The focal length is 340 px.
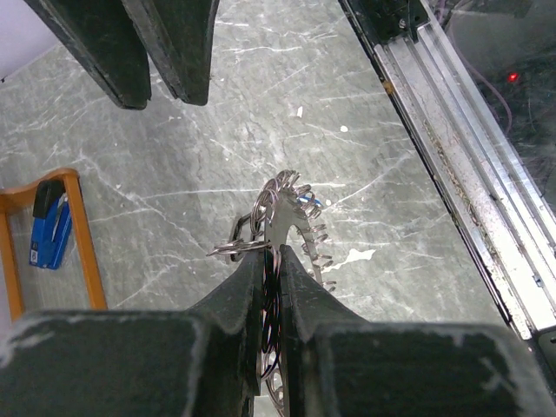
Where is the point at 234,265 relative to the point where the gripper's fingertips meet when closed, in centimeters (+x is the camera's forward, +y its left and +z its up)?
(34.9, 6.3, -6.1)

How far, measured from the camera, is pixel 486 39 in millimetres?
489

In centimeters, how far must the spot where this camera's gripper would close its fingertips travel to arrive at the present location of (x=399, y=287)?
33.1

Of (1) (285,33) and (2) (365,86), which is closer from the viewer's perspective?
(2) (365,86)

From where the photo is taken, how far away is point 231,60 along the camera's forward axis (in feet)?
1.80

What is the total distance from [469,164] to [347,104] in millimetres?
180

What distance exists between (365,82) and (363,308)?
0.31m

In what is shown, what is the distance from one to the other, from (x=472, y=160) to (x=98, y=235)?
1.907 ft

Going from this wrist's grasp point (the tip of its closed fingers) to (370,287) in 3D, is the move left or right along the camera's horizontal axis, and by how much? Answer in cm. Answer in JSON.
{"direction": "right", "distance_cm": 12.0}

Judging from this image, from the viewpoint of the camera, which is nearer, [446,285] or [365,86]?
[446,285]

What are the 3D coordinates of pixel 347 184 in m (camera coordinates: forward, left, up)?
(0.467, -0.097, 0.036)

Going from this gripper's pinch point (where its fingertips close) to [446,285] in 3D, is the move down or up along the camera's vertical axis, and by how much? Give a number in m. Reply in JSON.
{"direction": "down", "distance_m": 0.073}

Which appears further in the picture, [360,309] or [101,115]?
[101,115]

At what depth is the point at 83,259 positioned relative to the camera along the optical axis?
1.817 ft

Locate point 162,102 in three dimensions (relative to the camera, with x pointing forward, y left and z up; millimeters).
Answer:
(576, 194, 185)

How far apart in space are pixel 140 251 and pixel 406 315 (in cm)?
40.8

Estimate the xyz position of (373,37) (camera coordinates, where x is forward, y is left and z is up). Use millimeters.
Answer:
(484, -137, 248)

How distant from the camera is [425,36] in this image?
462 millimetres

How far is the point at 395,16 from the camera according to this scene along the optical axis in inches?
18.38

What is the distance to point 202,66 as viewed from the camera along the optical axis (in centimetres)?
11.4

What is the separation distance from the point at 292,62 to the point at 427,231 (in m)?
0.32

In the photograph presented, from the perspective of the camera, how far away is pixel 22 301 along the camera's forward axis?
59.7cm

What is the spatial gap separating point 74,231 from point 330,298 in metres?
0.62

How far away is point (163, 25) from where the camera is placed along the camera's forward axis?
99 millimetres

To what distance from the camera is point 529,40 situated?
0.47m

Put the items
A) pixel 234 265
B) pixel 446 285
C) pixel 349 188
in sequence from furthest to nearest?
pixel 234 265
pixel 349 188
pixel 446 285

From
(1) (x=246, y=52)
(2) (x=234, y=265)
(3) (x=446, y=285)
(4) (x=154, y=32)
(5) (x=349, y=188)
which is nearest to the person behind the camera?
(4) (x=154, y=32)
